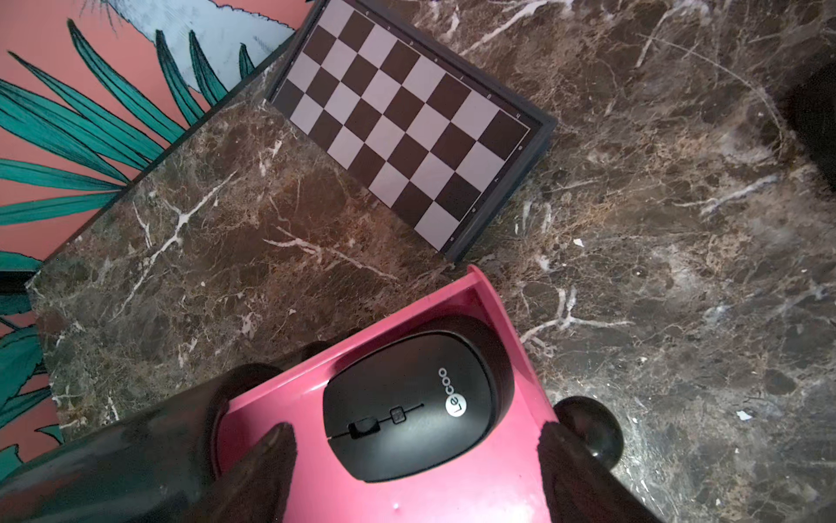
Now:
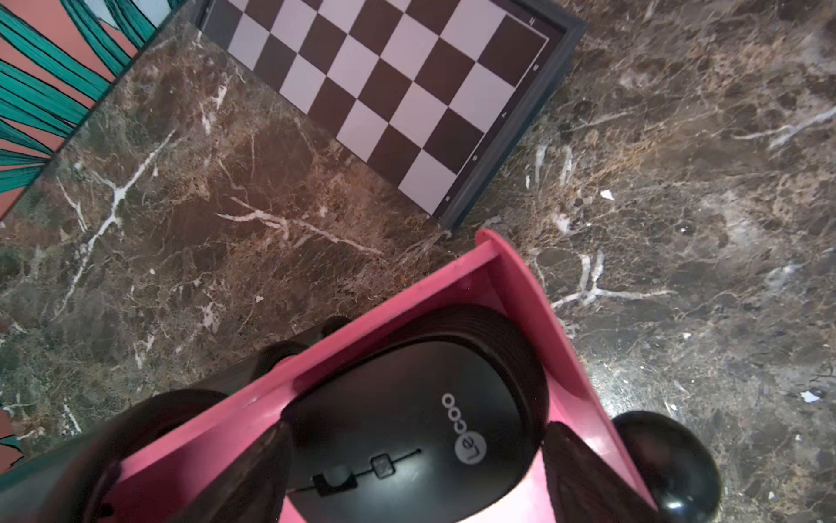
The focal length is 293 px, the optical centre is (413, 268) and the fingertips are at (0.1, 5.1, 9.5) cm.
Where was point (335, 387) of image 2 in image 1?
[366, 363]
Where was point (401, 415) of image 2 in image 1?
[410, 384]
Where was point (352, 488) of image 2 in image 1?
[375, 432]
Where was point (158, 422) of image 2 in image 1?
[244, 382]
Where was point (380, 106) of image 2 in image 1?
[403, 167]
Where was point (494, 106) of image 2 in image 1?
[489, 174]
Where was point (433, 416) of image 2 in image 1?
[432, 382]
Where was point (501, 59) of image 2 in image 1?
[495, 140]
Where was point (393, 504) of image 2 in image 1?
[404, 441]
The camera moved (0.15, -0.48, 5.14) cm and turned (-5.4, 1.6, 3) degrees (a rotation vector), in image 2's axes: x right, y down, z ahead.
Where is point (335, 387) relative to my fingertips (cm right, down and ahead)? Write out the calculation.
In image 1: (366, 363)
Lens distortion: small
Without the rotation = (366, 363) rotated by (5.4, -1.6, -3) degrees = (363, 336)
Shift in y = 336 − 387 = -51 px
Pixels from centre = 336 − 268 = 68 px
Depth = (focal length × move down − pixels from centre × move ahead) ÷ shift = (293 × (-0.48) − 68 × 5.14) ÷ (-51) = (-140.64 − 349.52) ÷ (-51) = -490.16 ÷ (-51) = 9.6 cm
Right of the camera ≈ -2.6 cm
Down from the camera ≈ 3.6 cm
Offset = (right, down, depth) − fingertips = (-2.6, 3.6, 9.6) − (0.1, 5.1, 9.5) = (-2.7, -1.5, 0.1) cm
If I closed now, would that point be between the fingertips? maybe
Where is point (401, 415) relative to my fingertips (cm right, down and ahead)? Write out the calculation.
In image 1: (410, 384)
Lens distortion: small
Without the rotation = (410, 384) rotated by (5.4, -1.6, -3) degrees = (407, 353)
Shift in y = 353 − 415 = -62 px
Pixels from centre = 353 − 268 = 85 px
Depth = (focal length × move down − pixels from centre × move ahead) ÷ shift = (293 × (-0.48) − 85 × 5.14) ÷ (-62) = (-140.64 − 436.9) ÷ (-62) = -577.54 ÷ (-62) = 9.3 cm
Right of the camera ≈ -0.4 cm
Down from the camera ≈ 4.3 cm
Offset = (right, down, depth) − fingertips = (-0.4, 4.3, 9.3) − (0.1, 5.1, 9.5) = (-0.5, -0.8, -0.2) cm
If I closed now, would that point be between the fingertips? yes
